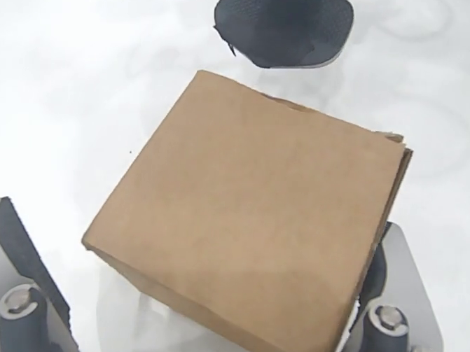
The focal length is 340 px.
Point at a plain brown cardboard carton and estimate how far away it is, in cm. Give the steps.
Position in the image: (247, 215)
Opposite edges: (128, 170), (367, 262)
Span in the image = sqrt((367 - 128)^2 + (262 - 170)^2) = 256 px
Actual span ≈ 7.9 cm
Depth = focal length * actual span / span in the image = 340 * 7.9 / 256 = 10.5 cm
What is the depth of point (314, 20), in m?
0.16
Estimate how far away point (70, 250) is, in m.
0.19
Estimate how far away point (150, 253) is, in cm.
9.8
